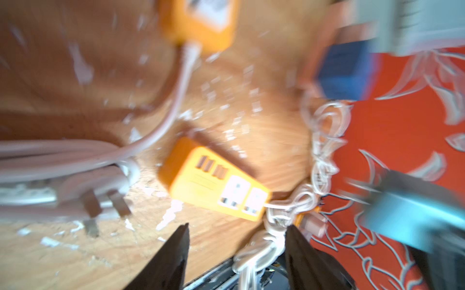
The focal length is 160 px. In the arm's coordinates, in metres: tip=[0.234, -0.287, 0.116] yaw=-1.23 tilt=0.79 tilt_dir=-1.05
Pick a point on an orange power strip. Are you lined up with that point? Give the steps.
Orange power strip: at (216, 185)
Spot straight below the gripper: (181, 183)
Gap right in the image ≈ 0.037 m
Gap up in the image ≈ -0.018 m
Image right, in the arm's axes = (cos(yaw), sin(yaw)) = (cos(-1.23), sin(-1.23)) = (0.334, -0.942)
Image up, in the arm's axes = (-sin(yaw), cos(yaw)) = (0.942, 0.334)
Move = gap right × image right + gap up × image up = 0.037 × (0.334, -0.942) + (-0.018) × (0.942, 0.334) = (-0.005, -0.041) m
Goal = tip + move = (0.234, -0.287) + (-0.005, -0.041) = (0.229, -0.328) m
Distance to move = √((-0.005)² + (-0.041)²) = 0.041 m
Lined up (within 0.02 m)? 0.041 ≥ 0.02, so no
